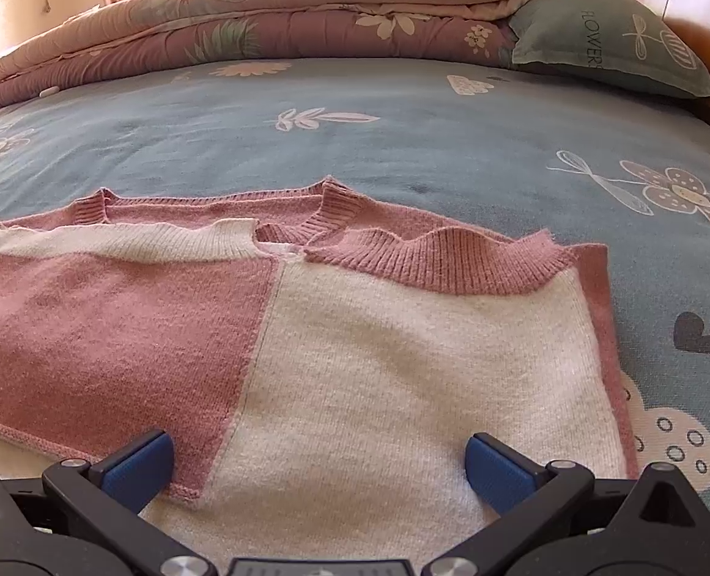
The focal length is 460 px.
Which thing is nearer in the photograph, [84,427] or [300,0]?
[84,427]

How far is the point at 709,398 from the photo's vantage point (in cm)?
16.6

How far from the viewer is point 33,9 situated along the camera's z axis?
1.665 metres

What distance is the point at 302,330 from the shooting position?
17.6 centimetres

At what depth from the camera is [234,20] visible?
2.690 feet

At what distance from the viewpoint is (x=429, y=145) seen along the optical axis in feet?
1.304

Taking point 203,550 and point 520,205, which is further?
point 520,205

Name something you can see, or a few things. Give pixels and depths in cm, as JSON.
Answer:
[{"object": "blue patterned bed sheet", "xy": [458, 144], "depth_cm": 40.1}, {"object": "rolled quilt", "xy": [245, 40], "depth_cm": 82.5}, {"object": "pink-and-white knitted sweater", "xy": [274, 339], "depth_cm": 17.2}]

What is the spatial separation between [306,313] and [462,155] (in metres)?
0.260

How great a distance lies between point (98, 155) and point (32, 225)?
0.174 m

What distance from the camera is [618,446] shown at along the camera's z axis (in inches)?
4.90

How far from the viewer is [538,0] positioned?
71.5cm

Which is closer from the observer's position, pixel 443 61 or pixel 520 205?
pixel 520 205

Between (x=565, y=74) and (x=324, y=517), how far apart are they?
85.8cm

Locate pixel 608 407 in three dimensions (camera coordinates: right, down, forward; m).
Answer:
(0.089, 0.039, 0.138)

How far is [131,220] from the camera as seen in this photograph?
0.962 ft

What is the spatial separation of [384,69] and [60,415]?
2.356ft

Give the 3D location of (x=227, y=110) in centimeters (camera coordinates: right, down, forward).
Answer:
(-15.5, -22.6, 52.6)
